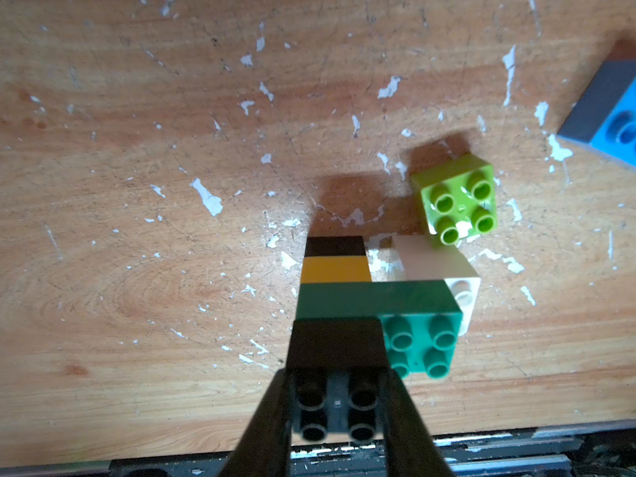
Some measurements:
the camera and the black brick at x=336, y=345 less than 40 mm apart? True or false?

False.

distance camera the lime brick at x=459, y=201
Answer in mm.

117 mm.

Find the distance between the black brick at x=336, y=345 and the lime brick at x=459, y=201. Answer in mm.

81 mm.

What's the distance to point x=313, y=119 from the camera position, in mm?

121 mm.

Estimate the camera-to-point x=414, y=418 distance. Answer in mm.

63 mm.

